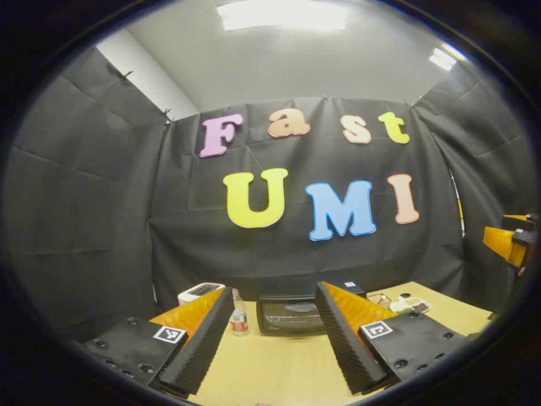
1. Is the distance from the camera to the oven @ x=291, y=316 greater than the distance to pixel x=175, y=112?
No.
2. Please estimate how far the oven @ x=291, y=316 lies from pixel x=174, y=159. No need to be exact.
Roughly 123 centimeters.
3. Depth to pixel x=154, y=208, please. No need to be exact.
Roughly 98 centimeters.
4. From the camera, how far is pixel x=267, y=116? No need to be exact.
Roughly 111 centimeters.
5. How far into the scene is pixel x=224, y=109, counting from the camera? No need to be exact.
Roughly 120 centimeters.
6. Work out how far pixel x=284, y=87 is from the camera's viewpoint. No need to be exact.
Roughly 178 centimeters.
